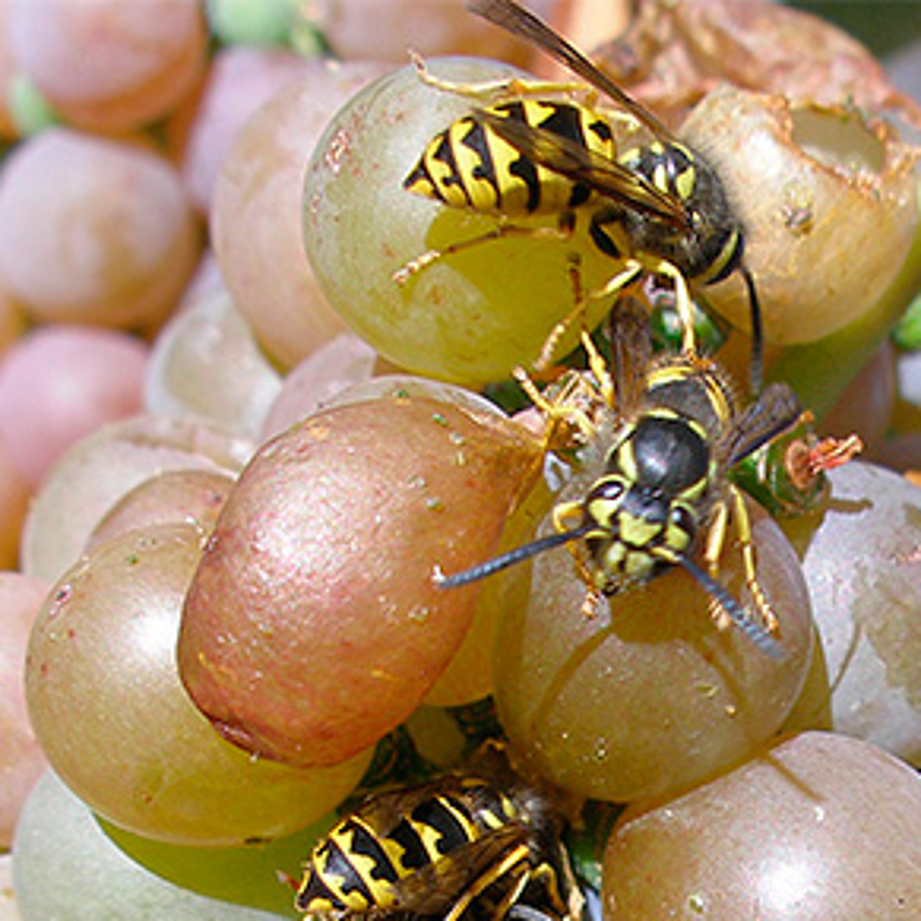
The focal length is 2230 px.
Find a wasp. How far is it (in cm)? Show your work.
Pixel: (659, 476)
Endpoints: (625, 590), (694, 356)
Size in pixels = sqrt((694 - 625)**2 + (590 - 356)**2) = 244 px
Actual size ~ 1.1 cm
Distance = focal length * actual size / size in pixels = 2230 * 1.1 / 244 = 10.1 cm
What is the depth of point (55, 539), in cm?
13.5
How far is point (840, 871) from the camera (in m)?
0.103
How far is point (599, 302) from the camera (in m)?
0.111
